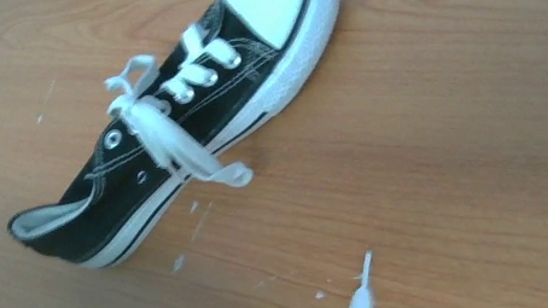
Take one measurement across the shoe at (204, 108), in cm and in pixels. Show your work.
Physical size ≈ 23.4 cm
Edge pixels: (26, 244), (337, 9)
Apparent size = √((337 - 26)² + (244 - 9)²) = 390 px
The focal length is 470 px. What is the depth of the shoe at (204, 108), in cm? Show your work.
Distance from the camera = focal length · physical size / apparent size = 470 · 23.4 / 390 = 28.2 cm
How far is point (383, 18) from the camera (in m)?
0.277
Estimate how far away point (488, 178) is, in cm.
23.0
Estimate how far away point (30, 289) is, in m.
0.376
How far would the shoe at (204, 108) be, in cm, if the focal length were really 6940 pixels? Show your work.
Distance from the camera = focal length · physical size / apparent size = 6940 · 23.4 / 390 = 416.4 cm
